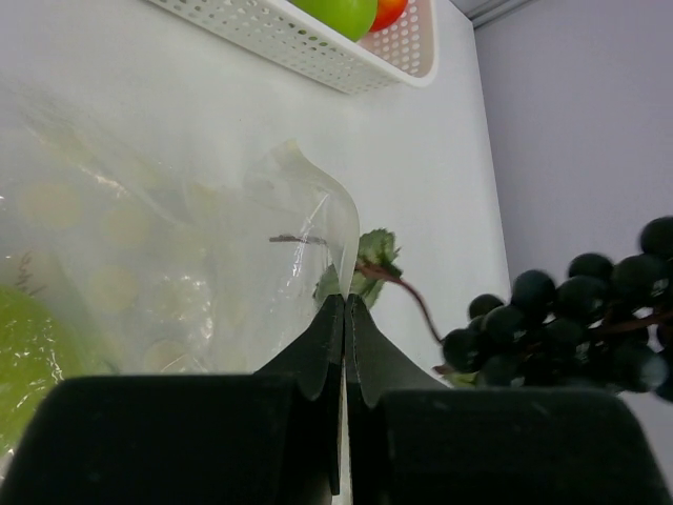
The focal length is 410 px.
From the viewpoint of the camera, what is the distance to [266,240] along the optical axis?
1.063 ft

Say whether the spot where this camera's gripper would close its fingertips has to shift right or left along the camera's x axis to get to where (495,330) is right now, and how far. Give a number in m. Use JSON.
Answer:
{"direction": "right", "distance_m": 0.068}

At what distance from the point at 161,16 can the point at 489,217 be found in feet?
1.867

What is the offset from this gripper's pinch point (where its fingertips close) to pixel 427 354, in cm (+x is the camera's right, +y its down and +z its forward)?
(10.4, 10.4, 35.2)

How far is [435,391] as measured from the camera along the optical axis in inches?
1.33

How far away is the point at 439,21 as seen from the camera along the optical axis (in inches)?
26.22

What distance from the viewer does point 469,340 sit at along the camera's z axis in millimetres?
189

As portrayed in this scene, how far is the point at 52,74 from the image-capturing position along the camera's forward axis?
24.2cm

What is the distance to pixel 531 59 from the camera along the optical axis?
744 mm

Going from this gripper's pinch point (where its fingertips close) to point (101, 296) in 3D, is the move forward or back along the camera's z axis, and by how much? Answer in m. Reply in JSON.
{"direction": "forward", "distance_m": 0.093}

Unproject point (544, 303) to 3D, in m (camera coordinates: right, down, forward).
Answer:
(0.090, 0.022, 0.182)

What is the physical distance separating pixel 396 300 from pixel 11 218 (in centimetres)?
35.5

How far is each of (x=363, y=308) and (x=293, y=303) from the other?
20.7cm

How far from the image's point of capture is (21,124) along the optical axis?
228mm

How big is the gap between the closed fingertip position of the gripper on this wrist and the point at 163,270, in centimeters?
16.9

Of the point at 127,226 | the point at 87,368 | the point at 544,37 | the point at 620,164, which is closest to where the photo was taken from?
the point at 87,368

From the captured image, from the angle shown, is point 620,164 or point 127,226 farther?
point 620,164

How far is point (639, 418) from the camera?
2.011ft

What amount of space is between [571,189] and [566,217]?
47mm

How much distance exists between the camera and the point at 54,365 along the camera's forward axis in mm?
215

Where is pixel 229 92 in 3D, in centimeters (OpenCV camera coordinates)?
(-9.2, -13.2, 33.6)

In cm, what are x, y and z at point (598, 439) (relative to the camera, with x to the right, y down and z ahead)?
(1.9, 1.4, 3.1)

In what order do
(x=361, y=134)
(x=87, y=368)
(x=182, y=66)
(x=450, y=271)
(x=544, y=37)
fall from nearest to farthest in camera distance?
(x=87, y=368), (x=182, y=66), (x=361, y=134), (x=450, y=271), (x=544, y=37)

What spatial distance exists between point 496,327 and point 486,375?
0.070 ft

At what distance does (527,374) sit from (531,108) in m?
0.704

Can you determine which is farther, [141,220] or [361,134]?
[361,134]
